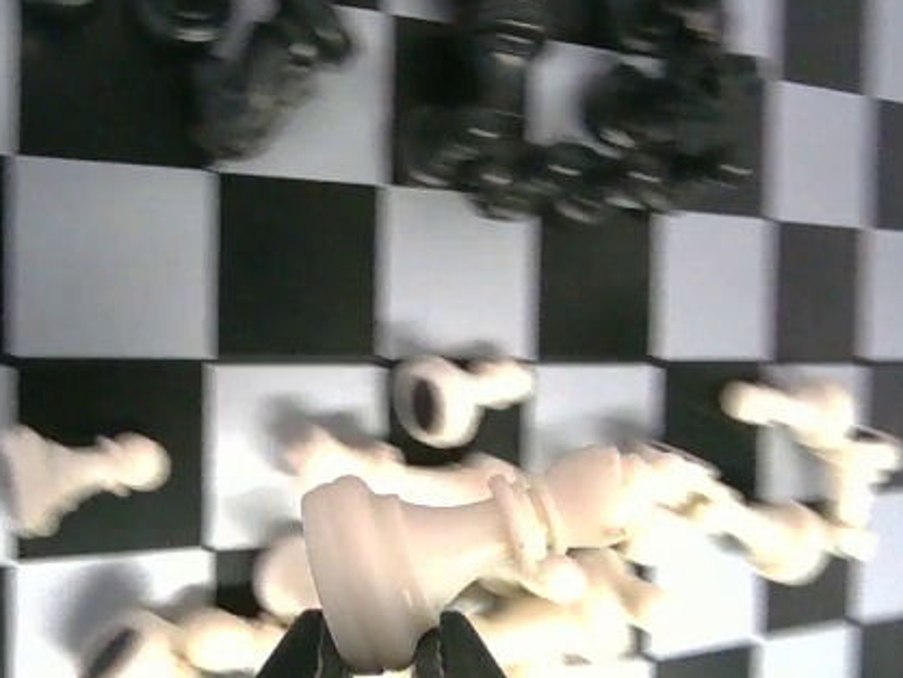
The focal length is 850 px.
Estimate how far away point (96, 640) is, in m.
0.14
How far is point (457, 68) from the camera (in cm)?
15.6
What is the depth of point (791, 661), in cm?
19.8
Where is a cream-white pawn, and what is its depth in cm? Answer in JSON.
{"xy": [55, 479], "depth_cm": 12.6}
